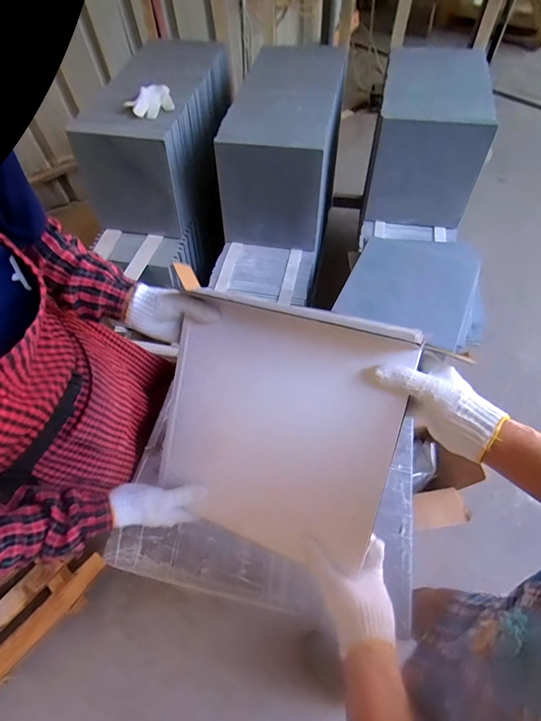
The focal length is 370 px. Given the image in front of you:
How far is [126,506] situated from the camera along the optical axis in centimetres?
49.8

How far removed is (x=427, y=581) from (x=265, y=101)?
1.651 metres

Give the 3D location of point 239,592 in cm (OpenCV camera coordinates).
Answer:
(-4.9, 36.7, 57.8)

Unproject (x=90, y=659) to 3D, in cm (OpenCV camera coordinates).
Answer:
(-49.6, 82.7, 100.9)

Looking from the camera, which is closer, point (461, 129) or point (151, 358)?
point (151, 358)

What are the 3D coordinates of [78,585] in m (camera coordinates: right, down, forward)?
(-0.530, 0.622, 1.009)

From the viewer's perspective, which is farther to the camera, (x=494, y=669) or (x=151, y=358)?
(x=151, y=358)

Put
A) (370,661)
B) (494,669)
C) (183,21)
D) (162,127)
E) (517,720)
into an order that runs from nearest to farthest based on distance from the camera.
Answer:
(517,720) → (494,669) → (370,661) → (162,127) → (183,21)

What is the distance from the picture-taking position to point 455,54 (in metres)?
1.299

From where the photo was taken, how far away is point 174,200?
3.953 feet

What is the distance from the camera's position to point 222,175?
1.110 metres

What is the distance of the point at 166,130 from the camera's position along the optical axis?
1100 millimetres

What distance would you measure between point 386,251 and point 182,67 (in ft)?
3.294

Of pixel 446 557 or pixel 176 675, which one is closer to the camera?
pixel 176 675

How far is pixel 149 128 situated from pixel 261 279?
555 millimetres

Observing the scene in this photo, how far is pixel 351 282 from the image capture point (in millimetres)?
1006

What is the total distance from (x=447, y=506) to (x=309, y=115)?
3.821 ft

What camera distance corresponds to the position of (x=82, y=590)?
39.68 inches

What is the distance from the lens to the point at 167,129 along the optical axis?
110.6 cm

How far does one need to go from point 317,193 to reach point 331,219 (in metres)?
0.688

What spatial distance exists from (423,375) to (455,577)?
3.672ft

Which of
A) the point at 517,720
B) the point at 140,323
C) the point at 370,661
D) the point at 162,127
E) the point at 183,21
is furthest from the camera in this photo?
the point at 183,21

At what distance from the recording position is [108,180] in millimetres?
1202
